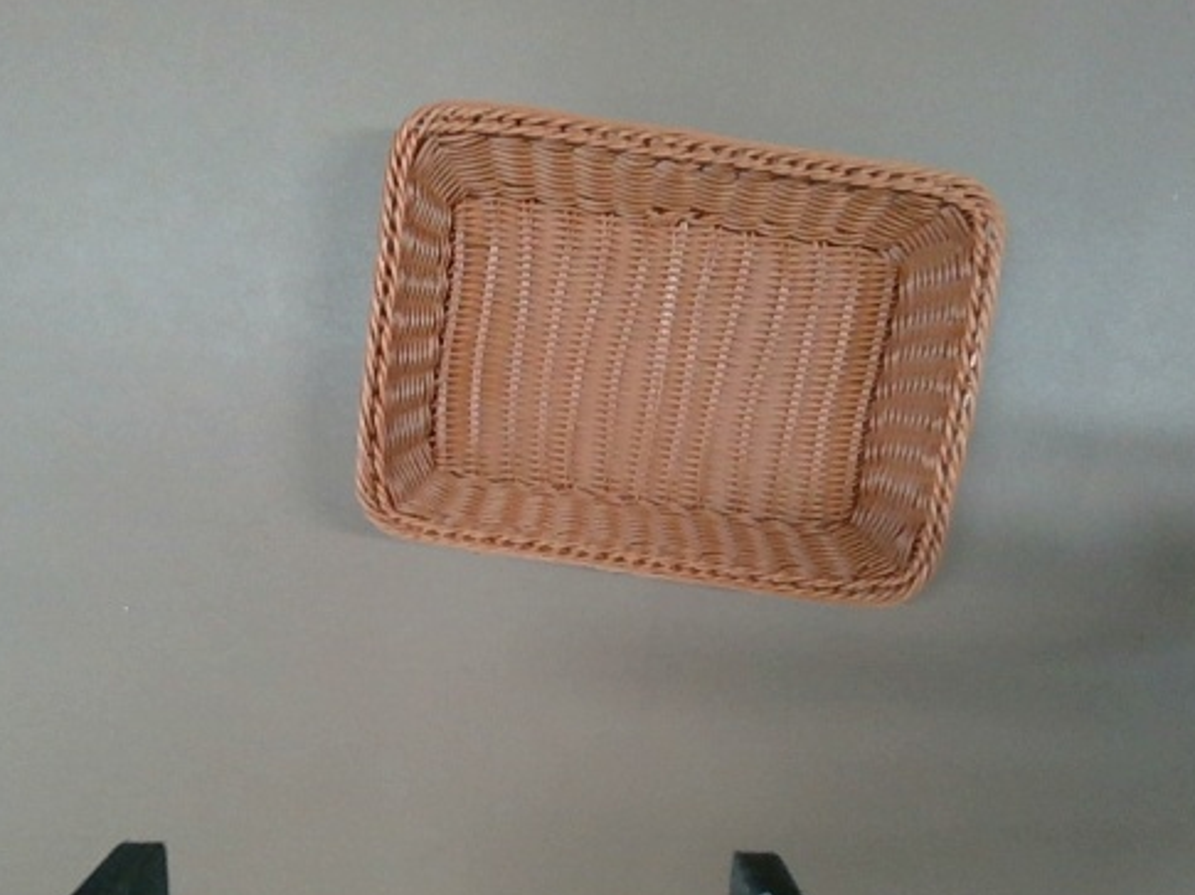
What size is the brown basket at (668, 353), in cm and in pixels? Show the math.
Physical span: about 34.3 cm
Edge pixels: (372, 309), (974, 398)
Apparent span = sqrt((974 - 372)^2 + (398 - 309)^2) = 609 px
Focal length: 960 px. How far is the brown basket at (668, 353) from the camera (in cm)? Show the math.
Depth = focal length * physical span / apparent span = 960 * 34.3 / 609 = 54.1 cm
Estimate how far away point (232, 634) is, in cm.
63.4
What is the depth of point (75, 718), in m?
0.646
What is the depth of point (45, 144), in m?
0.582
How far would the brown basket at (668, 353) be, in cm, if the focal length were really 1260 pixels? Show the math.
Depth = focal length * physical span / apparent span = 1260 * 34.3 / 609 = 71.0 cm
